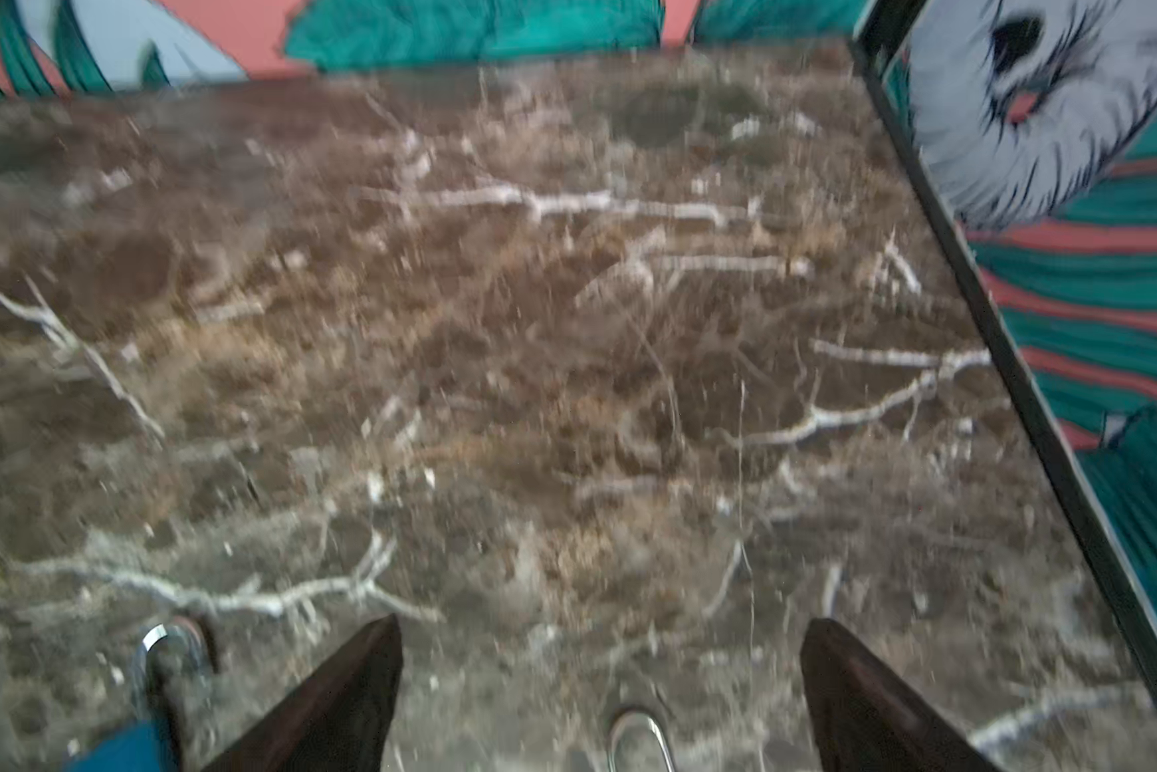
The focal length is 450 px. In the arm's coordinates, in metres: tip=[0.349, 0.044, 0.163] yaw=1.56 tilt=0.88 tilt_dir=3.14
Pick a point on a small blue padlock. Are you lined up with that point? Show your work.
Small blue padlock: pixel (154, 737)
Going straight down, the gripper lands at: (597, 615)
Error right in the image ~ -0.203 m
Error up in the image ~ -0.044 m
Image right, in the arm's axes = (cos(yaw), sin(yaw)) = (cos(1.56), sin(1.56)) = (0.011, 1.000)
Image up, in the arm's axes = (-sin(yaw), cos(yaw)) = (-1.000, 0.011)
Move = error right * image right + error up * image up = -0.203 * (0.011, 1.000) + (-0.044) * (-1.000, 0.011) = (0.042, -0.203) m
New position = tip + move = (0.349, 0.044) + (0.042, -0.203) = (0.391, -0.159) m
Distance to move = sqrt(0.042**2 + (-0.203)**2) = 0.207 m
Lined up (within 0.02 m)? 0.207 >= 0.02, so no
